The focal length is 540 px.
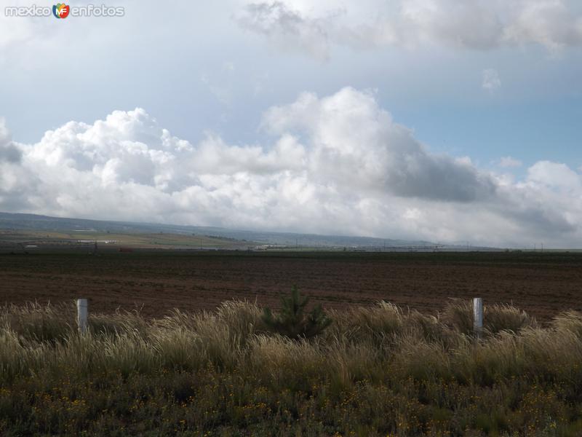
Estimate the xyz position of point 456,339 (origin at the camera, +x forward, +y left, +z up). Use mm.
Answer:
(10055, -3077, -2252)

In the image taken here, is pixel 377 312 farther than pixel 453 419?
Yes

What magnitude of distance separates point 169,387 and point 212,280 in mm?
32960

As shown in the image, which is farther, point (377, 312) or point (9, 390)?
point (377, 312)

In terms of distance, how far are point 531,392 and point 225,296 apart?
883 inches

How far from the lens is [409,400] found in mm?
6695

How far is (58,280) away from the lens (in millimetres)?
39375

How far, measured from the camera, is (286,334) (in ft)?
33.1

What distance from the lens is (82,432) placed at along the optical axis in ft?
18.6

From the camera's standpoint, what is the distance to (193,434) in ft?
18.8

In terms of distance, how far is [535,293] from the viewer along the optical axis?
31.1 metres

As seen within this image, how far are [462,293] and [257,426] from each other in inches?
1075

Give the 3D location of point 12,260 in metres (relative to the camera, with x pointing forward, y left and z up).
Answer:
(72.81, 37.56, -5.63)

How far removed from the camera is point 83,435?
18.7ft

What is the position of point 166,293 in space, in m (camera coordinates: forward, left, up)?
(29.66, 6.80, -4.09)

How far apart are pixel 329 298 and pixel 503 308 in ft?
50.2

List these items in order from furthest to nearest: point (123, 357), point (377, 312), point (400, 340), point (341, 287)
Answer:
point (341, 287)
point (377, 312)
point (400, 340)
point (123, 357)

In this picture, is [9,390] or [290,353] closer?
[9,390]

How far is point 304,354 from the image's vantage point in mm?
8312

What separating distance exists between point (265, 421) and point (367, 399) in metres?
1.32

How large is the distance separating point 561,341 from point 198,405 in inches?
238

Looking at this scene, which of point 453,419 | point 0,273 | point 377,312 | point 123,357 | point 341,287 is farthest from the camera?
point 0,273

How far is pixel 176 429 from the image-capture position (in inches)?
234
